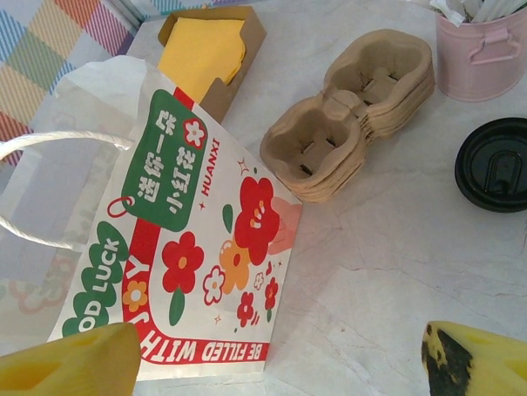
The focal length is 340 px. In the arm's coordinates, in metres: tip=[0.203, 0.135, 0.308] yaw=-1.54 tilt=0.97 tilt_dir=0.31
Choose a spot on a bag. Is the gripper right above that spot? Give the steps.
Bag: pixel (185, 257)
Going straight down, the gripper lands at: (394, 367)
Gap right in the picture ≈ -0.121 m
Gap up in the picture ≈ 0.074 m
Picture right, in the arm's axes = (cos(yaw), sin(yaw)) = (cos(-1.54), sin(-1.54)) = (0.031, -1.000)
Picture up, in the arm's axes = (-sin(yaw), cos(yaw)) = (1.000, 0.031)
Move = gap right × picture right + gap up × picture up = -0.121 × (0.031, -1.000) + 0.074 × (1.000, 0.031) = (0.070, 0.123) m
New position = tip + move = (0.203, 0.135) + (0.070, 0.123) = (0.273, 0.258) m
Length of the move = √(0.070² + 0.123²) = 0.142 m
Lined up (within 0.02 m)? 0.142 ≥ 0.02, so no
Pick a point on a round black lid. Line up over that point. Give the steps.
Round black lid: pixel (506, 166)
Going straight down, the gripper lands at: (394, 367)
Gap right in the picture ≈ 0.140 m
Gap up in the picture ≈ 0.179 m
Picture right, in the arm's axes = (cos(yaw), sin(yaw)) = (cos(-1.54), sin(-1.54)) = (0.031, -1.000)
Picture up, in the arm's axes = (-sin(yaw), cos(yaw)) = (1.000, 0.031)
Move = gap right × picture right + gap up × picture up = 0.140 × (0.031, -1.000) + 0.179 × (1.000, 0.031) = (0.183, -0.134) m
New position = tip + move = (0.203, 0.135) + (0.183, -0.134) = (0.386, 0.001) m
Length of the move = √(0.183² + (-0.134)²) = 0.227 m
Lined up to begin with (within 0.02 m)? 0.227 ≥ 0.02, so no
